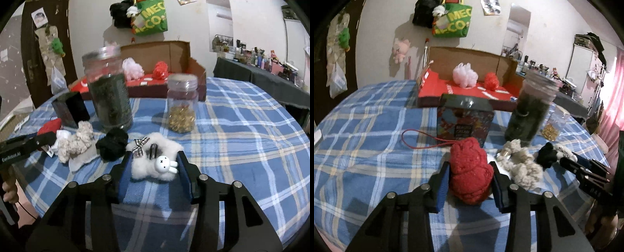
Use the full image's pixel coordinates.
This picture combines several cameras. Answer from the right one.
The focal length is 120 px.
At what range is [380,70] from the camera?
3.012 ft

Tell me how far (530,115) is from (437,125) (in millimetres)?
132

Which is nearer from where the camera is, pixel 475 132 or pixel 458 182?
pixel 458 182

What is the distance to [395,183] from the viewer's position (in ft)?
0.353

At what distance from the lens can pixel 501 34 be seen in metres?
0.941

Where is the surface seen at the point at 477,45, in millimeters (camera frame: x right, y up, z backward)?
(93, 960, -1008)

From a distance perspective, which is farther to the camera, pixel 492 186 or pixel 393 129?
pixel 393 129

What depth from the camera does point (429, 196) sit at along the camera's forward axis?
7.3 centimetres

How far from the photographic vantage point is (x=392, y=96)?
0.272 meters

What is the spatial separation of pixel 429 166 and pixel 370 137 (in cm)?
12.0

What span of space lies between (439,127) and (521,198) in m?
0.120

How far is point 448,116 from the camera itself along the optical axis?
0.136m

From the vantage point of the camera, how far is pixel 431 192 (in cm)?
7.4

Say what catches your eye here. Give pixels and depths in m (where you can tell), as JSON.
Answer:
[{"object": "red puff", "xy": [491, 81], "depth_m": 0.400}, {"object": "red knitted scrunchie", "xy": [470, 170], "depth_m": 0.097}, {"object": "cardboard box", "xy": [469, 57], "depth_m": 0.393}, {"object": "printed tin", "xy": [465, 120], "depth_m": 0.142}, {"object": "checked table", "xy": [362, 124]}, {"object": "pink mesh puff", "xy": [465, 75]}]

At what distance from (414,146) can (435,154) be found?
0.036m

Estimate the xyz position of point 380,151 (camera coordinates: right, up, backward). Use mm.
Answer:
(-127, -24, -134)

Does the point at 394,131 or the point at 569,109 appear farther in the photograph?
the point at 569,109

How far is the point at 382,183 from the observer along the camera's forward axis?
0.101 m
